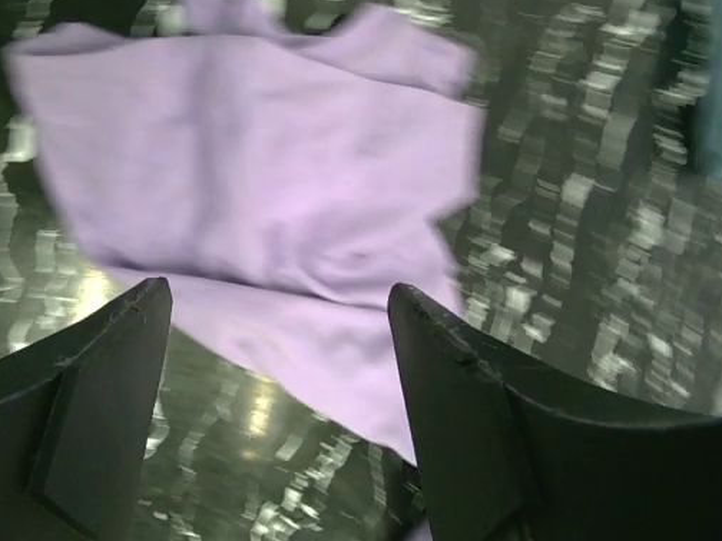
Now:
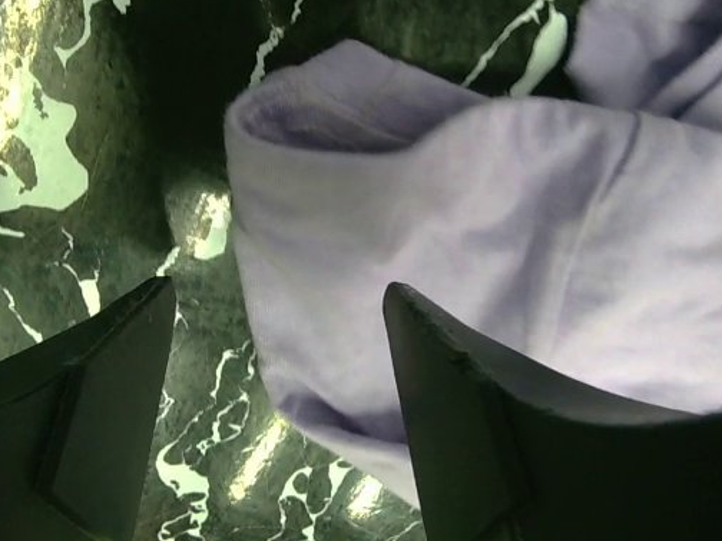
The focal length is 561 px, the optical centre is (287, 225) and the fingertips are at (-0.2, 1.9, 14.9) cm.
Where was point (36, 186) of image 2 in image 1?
out of view
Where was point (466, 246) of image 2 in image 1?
[167, 131]
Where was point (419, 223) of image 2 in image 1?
[135, 115]
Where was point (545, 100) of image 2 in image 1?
[177, 37]
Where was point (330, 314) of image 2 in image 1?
[105, 186]
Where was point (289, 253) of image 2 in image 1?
[69, 140]
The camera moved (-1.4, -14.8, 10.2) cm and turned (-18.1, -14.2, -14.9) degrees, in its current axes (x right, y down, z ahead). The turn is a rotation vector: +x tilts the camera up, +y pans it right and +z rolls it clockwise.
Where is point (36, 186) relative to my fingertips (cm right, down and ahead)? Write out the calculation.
Match in image 1: out of view, so can't triangulate
Depth by eye ≈ 14.2 cm
Right of the camera = (x - centre x) * depth / focal length = (36 - 287) * 14.2 / 561 = -6.4 cm
Down from the camera = (y - centre y) * depth / focal length = (186 - 225) * 14.2 / 561 = -1.0 cm
From the fingertips = (right, down, depth) - fingertips = (-6.4, -1.0, 14.2) - (-0.2, 1.9, 14.9) = (-6.2, -2.9, -0.7) cm
Is that point where the fingertips would close? no
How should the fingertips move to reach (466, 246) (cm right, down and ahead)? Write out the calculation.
Match in image 1: (167, 131)
Lens distortion: small
With the camera's turn undone = (167, 131) rotated by (18.1, 14.2, 14.9) degrees = (357, -77)
Shift in y = -77 - 246 = -323 px
Pixels from centre = -77 - 225 = -302 px
Depth = (focal length * move down - pixels from centre * move ahead) / shift = (561 * (-14.8) - (-302) * 10.2) / (-323) = (-8302.8 - (-3080.4)) / (-323) = -5222.4 / (-323) = 16.2 cm
Right of the camera = (x - centre x) * depth / focal length = (466 - 287) * 16.2 / 561 = 5.2 cm
Down from the camera = (y - centre y) * depth / focal length = (246 - 225) * 16.2 / 561 = 0.6 cm
From the fingertips = (right, down, depth) - fingertips = (5.2, 0.6, 16.2) - (-0.2, 1.9, 14.9) = (5.4, -1.3, 1.3) cm
Is that point where the fingertips would close? no
